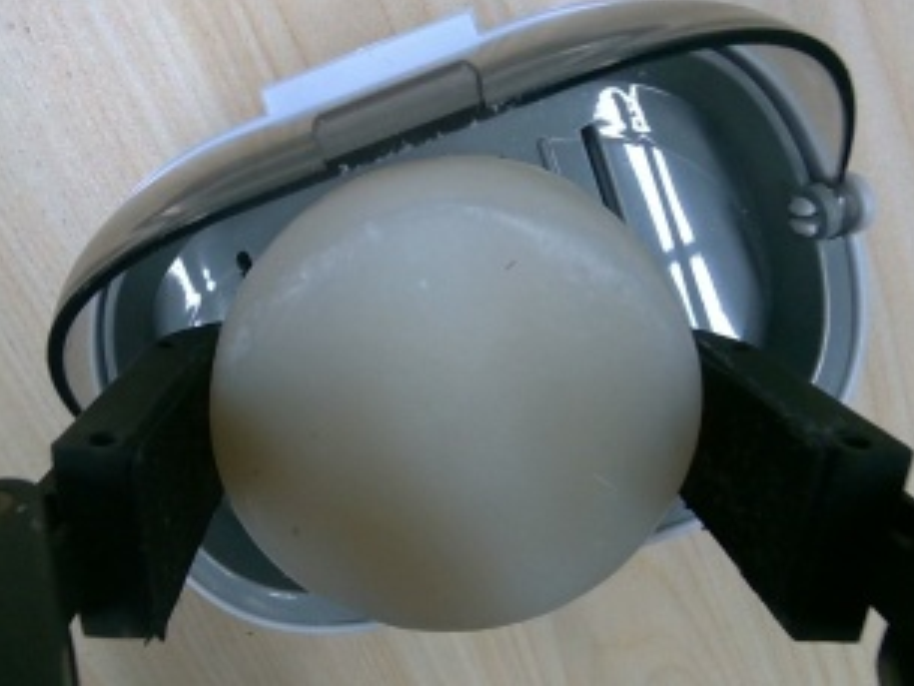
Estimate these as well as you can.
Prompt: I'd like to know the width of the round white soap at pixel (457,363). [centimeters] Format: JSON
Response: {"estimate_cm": 6.1}

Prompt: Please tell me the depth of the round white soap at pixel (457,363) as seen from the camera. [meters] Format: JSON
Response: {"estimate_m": 0.075}

